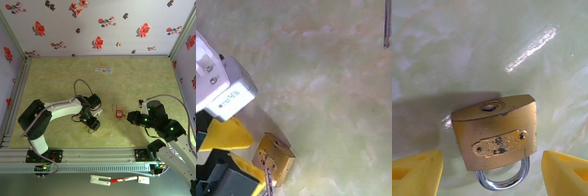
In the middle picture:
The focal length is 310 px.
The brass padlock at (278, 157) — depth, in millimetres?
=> approx. 311mm
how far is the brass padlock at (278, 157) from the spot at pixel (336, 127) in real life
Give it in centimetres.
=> approx. 6.9cm
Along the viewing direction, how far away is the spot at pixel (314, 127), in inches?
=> approx. 12.1in
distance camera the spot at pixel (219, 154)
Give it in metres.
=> approx. 0.253m
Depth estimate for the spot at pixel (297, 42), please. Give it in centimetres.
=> approx. 33.5cm
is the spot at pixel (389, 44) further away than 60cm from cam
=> no
